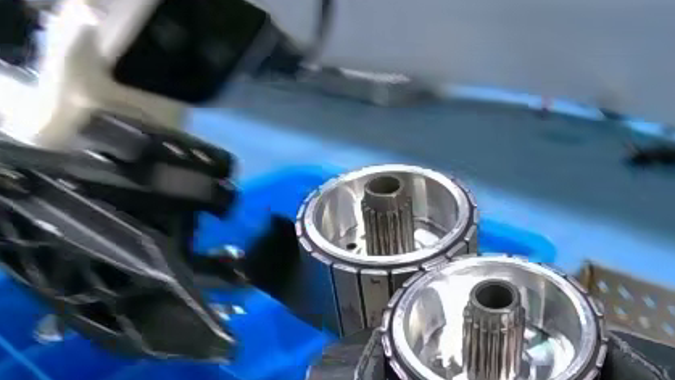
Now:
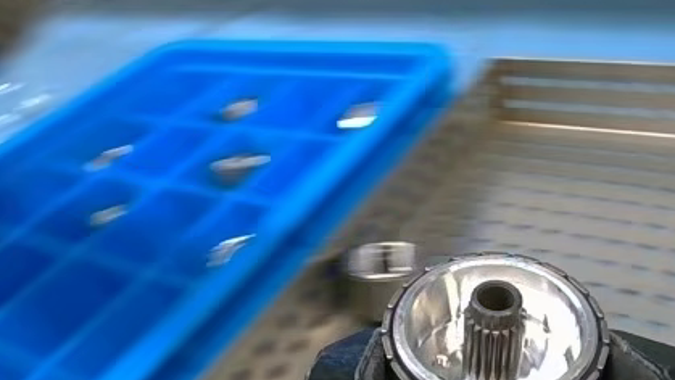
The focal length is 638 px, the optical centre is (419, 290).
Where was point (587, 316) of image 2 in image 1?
on the gripper
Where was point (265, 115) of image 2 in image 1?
hidden
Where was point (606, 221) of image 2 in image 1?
out of view
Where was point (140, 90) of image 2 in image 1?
[269, 203]
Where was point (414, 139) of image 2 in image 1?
hidden
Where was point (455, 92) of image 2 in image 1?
hidden
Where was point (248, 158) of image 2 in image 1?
hidden
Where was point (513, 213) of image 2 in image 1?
out of view
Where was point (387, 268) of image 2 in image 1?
out of view
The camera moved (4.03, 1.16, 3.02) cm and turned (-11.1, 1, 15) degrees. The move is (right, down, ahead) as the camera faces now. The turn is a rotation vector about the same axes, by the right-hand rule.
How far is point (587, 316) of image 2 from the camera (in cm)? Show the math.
In image 1: it moves with the camera, so can't triangulate
Estimated depth ~ 9.6 cm
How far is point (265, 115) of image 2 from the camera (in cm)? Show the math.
In image 1: hidden, so can't triangulate
Estimated depth ~ 37.7 cm
